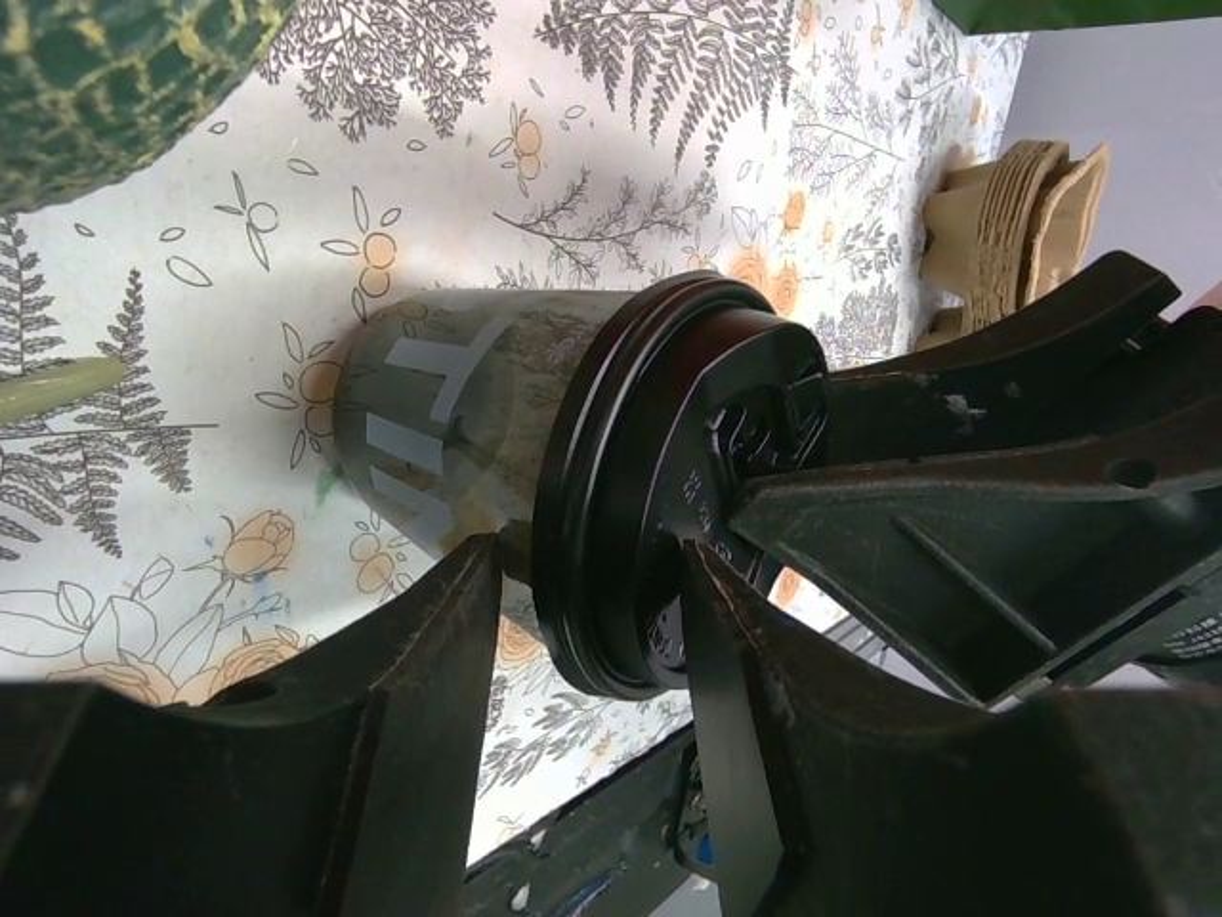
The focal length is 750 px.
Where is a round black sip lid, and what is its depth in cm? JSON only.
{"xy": [697, 390], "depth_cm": 14.0}
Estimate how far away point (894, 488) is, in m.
0.159
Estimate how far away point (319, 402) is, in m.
0.190
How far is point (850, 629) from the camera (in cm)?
63.9
